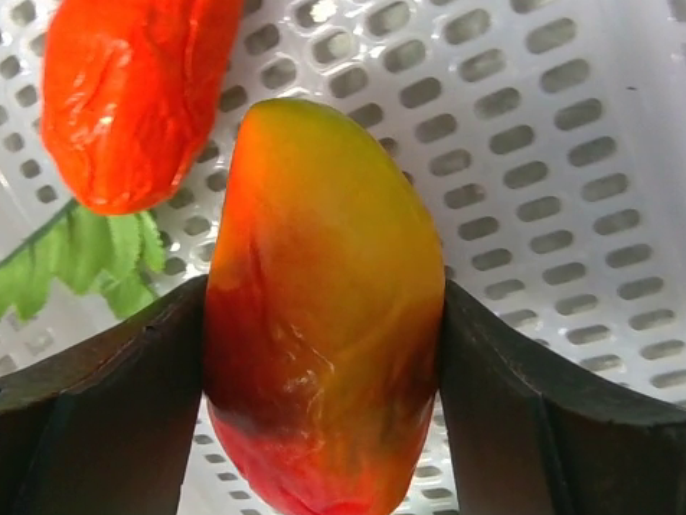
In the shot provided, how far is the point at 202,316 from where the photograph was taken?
0.444ft

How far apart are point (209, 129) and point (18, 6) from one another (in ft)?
0.255

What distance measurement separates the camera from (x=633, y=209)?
0.437 feet

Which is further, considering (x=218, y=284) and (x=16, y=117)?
(x=16, y=117)

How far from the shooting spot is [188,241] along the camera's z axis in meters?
0.177

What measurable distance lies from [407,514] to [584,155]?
138 mm

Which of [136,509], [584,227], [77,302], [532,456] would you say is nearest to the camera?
[532,456]

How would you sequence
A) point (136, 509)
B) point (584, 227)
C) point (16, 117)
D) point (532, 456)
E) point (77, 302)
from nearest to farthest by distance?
point (532, 456) → point (136, 509) → point (584, 227) → point (16, 117) → point (77, 302)

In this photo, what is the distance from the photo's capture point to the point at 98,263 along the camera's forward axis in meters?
0.157

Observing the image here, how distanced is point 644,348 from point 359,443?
0.083 metres

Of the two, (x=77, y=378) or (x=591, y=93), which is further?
(x=591, y=93)

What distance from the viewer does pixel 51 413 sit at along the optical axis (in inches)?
2.75

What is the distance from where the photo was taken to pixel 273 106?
120 mm

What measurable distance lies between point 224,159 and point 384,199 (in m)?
0.064

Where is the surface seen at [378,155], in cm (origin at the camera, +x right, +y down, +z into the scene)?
(0.7, -2.2, 11.9)

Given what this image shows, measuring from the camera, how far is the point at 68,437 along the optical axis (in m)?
0.073

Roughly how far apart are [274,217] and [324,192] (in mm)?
11

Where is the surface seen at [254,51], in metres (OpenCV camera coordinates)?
(-0.023, -0.053, 0.142)

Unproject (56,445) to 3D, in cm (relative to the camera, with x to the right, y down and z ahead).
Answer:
(-3.5, 2.3, 7.1)

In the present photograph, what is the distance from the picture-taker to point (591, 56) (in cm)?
12.1

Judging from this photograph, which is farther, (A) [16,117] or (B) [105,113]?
(A) [16,117]

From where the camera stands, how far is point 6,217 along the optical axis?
7.40 inches

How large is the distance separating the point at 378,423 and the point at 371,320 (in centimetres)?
2.2
